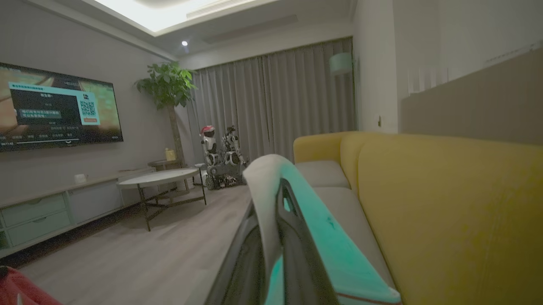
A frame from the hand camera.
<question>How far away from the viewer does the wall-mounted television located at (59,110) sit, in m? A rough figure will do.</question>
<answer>2.0m.</answer>
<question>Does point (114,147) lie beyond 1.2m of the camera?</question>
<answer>Yes.</answer>
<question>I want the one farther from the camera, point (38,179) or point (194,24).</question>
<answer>Point (194,24).</answer>
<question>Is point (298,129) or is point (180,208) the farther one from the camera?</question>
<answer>Point (298,129).</answer>
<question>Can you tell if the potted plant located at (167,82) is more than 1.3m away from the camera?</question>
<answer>Yes.</answer>
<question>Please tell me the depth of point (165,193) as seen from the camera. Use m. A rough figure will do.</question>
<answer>3.2m.</answer>
